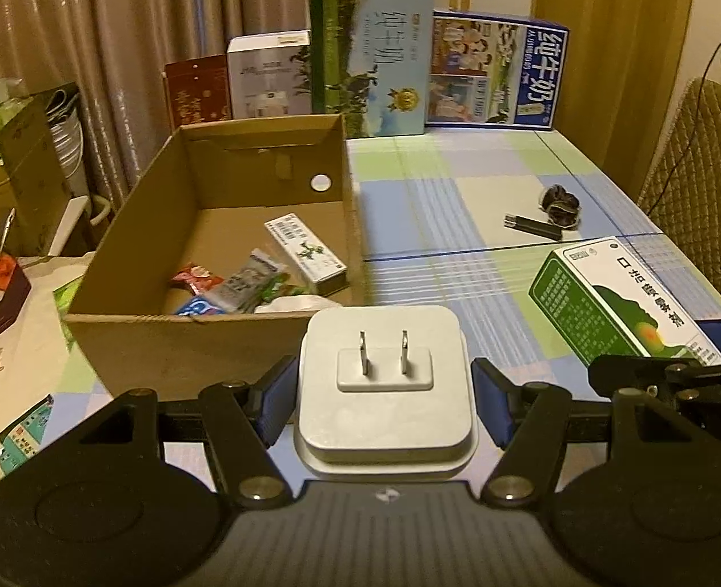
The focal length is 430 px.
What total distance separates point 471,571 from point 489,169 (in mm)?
682

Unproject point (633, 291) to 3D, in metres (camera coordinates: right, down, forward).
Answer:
(0.130, 0.001, 0.174)

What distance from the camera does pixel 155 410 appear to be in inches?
3.37

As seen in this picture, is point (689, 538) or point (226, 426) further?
point (226, 426)

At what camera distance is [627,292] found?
0.17 metres

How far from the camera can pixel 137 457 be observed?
0.216 feet

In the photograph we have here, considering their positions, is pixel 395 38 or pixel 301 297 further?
pixel 395 38

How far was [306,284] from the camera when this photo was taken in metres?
0.44

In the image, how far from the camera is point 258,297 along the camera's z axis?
429 mm

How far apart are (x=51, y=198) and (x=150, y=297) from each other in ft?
3.53

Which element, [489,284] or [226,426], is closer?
[226,426]

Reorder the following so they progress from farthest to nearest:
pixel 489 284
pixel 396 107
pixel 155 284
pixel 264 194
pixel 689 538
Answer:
pixel 396 107 → pixel 264 194 → pixel 489 284 → pixel 155 284 → pixel 689 538

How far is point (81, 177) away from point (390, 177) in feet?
4.61

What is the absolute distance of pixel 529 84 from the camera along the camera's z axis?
2.320 ft

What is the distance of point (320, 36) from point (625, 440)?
68.1cm

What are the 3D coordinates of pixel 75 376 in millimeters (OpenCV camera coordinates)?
(-292, 90, 361)

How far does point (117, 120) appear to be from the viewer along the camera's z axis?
1411mm

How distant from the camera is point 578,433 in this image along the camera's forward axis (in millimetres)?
84

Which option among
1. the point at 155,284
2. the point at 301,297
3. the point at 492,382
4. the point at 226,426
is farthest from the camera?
the point at 155,284

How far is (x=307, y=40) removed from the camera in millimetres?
599

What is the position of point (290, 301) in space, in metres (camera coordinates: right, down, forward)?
(-0.063, 0.008, 0.380)

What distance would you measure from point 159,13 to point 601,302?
166.8 cm

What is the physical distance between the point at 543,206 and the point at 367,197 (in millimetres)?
253
